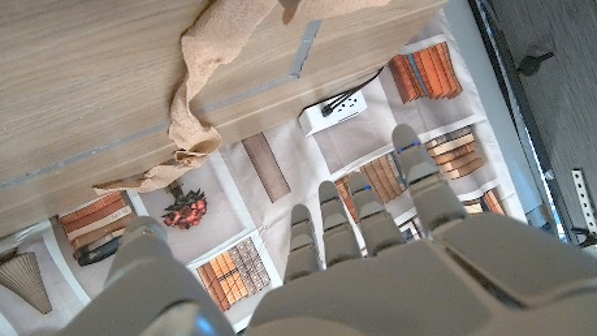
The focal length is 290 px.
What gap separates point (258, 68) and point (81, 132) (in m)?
0.194

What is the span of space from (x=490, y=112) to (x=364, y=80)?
1292 mm

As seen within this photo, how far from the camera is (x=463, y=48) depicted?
5.124ft

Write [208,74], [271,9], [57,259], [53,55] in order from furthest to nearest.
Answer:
[57,259] → [208,74] → [271,9] → [53,55]

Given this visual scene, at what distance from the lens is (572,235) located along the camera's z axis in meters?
1.503

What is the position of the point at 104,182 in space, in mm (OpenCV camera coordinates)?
(-345, 26, 513)

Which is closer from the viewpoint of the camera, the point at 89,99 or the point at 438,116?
the point at 89,99

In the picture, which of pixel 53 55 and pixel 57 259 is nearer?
pixel 53 55

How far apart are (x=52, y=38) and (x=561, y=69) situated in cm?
178.6

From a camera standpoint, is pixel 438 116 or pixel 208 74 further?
pixel 438 116

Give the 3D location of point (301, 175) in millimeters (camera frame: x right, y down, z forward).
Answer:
(6, 17, 673)

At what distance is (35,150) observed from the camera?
0.954 feet

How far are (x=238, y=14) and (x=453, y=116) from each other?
25.60 inches

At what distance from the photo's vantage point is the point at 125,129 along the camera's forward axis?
0.338 meters

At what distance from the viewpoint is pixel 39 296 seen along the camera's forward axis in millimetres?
558

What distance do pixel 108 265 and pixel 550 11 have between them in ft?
5.974

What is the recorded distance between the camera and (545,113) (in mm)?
1444

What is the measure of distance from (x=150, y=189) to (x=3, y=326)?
14.69 inches

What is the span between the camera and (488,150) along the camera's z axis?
0.728 metres

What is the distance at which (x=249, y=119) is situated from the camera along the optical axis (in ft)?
1.707

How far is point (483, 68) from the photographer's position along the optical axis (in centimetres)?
157.6

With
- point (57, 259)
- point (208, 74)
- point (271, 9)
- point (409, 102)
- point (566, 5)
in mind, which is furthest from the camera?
point (566, 5)

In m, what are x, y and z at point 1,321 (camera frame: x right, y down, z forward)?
(-0.581, 0.276, 0.547)
